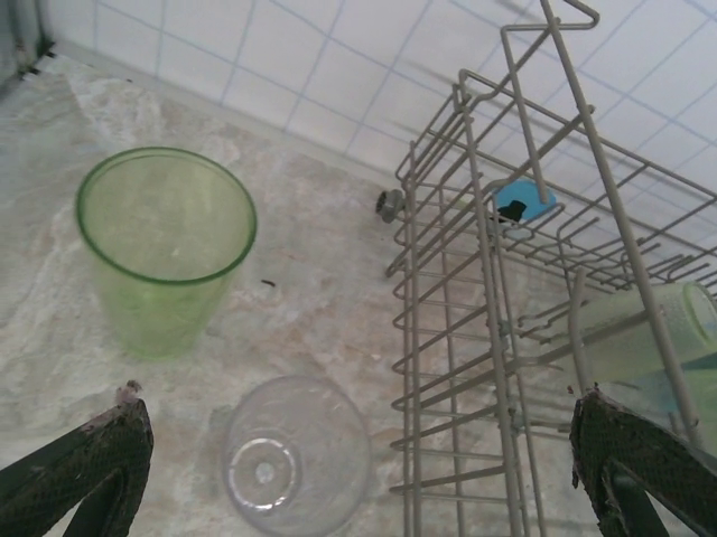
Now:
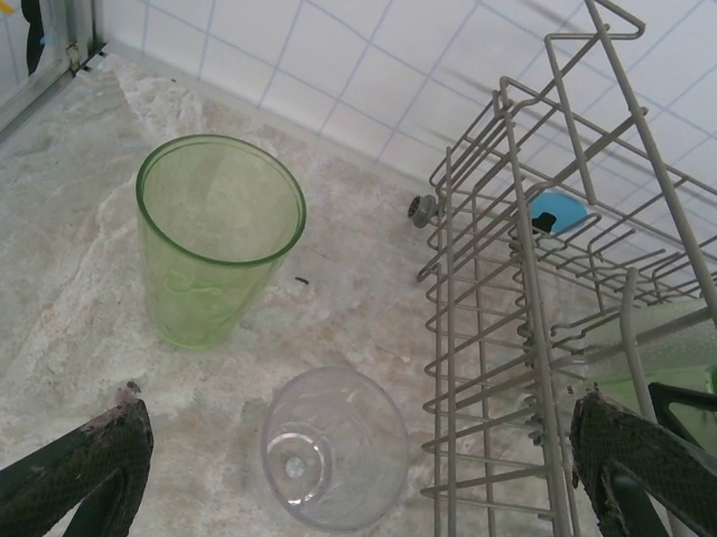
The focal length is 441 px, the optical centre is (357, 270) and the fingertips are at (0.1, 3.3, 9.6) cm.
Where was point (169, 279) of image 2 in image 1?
[120, 298]
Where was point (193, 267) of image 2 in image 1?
[140, 288]
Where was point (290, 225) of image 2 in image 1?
[241, 236]
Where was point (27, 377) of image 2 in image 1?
out of view
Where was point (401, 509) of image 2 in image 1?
[373, 506]
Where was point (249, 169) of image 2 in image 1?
[197, 180]
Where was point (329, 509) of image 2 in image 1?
[301, 512]
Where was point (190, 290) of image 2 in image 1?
[142, 307]
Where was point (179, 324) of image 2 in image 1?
[139, 338]
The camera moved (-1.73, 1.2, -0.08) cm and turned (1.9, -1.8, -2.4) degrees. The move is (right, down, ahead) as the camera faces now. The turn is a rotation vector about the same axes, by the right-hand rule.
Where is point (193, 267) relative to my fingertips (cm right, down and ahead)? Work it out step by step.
Match in image 1: (140, 288)
Lens distortion: small
Without the rotation = (140, 288) rotated by (-1.9, 1.8, 2.4) degrees = (156, 294)
Parallax in x = 156 − 193 = -37 px
Pixels from centre = 156 − 357 = -201 px
Depth = (focal length × move right − pixels from centre × move ahead) ÷ parallax = (441 × (-1.73) − (-201) × (-0.08)) ÷ (-37) = (-762.93 − 16.08) ÷ (-37) = -779.01 ÷ (-37) = 21.1 cm
Right of the camera = (x − centre x) × depth ÷ focal length = (193 − 357) × 21.1 ÷ 441 = -7.8 cm
Down from the camera = (y − centre y) × depth ÷ focal length = (267 − 270) × 21.1 ÷ 441 = -0.1 cm
Offset = (right, down, depth) − fingertips = (-7.8, -0.1, 21.1) − (0.1, 3.3, 9.6) = (-7.9, -3.4, 11.5) cm
Between the fingers? no
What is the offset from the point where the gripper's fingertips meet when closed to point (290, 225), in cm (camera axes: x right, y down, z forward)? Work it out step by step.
Match in image 1: (241, 236)
Lens distortion: small
Without the rotation = (241, 236) rotated by (-1.9, 1.8, 2.4) degrees = (257, 246)
Parallax in x = 257 − 290 = -33 px
Pixels from centre = 257 − 357 = -100 px
Depth = (focal length × move right − pixels from centre × move ahead) ÷ parallax = (441 × (-1.73) − (-100) × (-0.08)) ÷ (-33) = (-762.93 − 8) ÷ (-33) = -770.93 ÷ (-33) = 23.4 cm
Right of the camera = (x − centre x) × depth ÷ focal length = (290 − 357) × 23.4 ÷ 441 = -3.6 cm
Down from the camera = (y − centre y) × depth ÷ focal length = (225 − 270) × 23.4 ÷ 441 = -2.4 cm
Offset = (right, down, depth) − fingertips = (-3.6, -2.4, 23.4) − (0.1, 3.3, 9.6) = (-3.7, -5.7, 13.8) cm
Between the fingers? no
